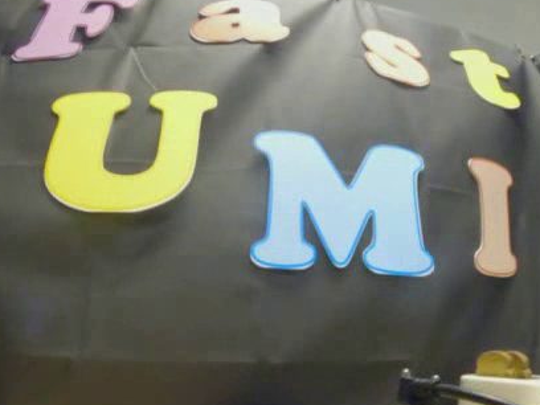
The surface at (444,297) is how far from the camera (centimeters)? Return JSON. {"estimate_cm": 82.4}
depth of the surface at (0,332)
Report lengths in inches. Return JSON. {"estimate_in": 25.1}
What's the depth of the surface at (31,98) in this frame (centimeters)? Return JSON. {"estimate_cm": 85.6}
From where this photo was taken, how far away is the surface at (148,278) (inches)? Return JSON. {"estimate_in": 29.2}
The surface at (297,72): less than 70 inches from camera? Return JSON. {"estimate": true}
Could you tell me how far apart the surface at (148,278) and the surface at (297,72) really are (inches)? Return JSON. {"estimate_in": 26.3}
